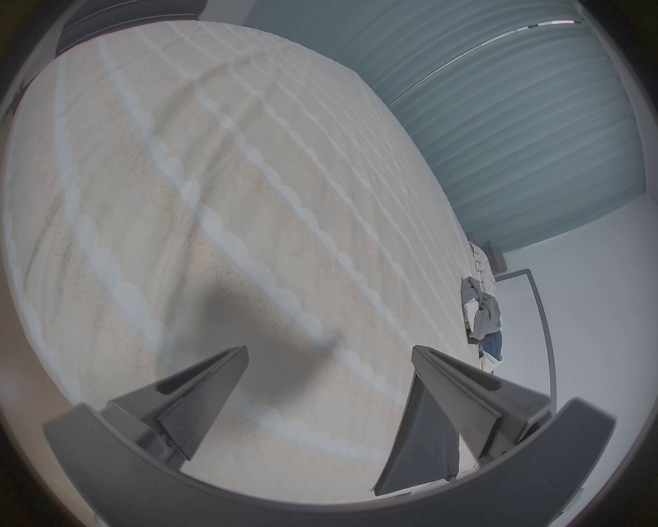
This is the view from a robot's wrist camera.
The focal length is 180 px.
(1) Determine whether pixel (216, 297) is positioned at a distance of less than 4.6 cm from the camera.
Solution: no
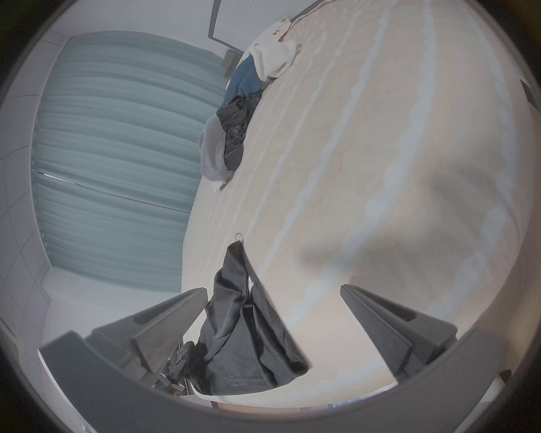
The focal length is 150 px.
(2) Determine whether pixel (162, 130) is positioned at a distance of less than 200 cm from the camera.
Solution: yes
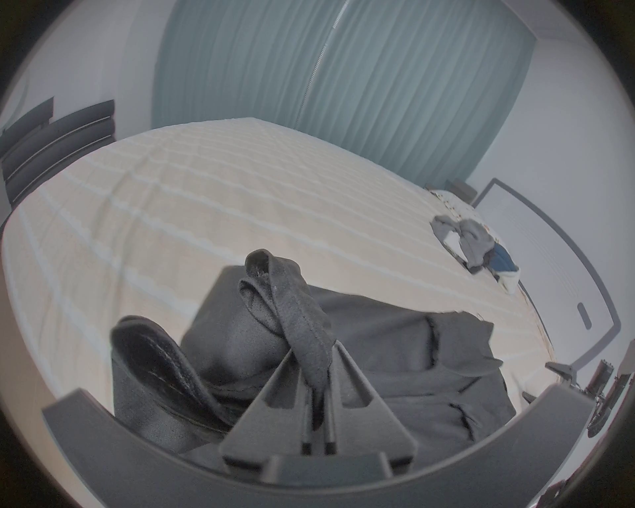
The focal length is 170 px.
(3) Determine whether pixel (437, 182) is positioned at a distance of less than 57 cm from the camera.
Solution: no
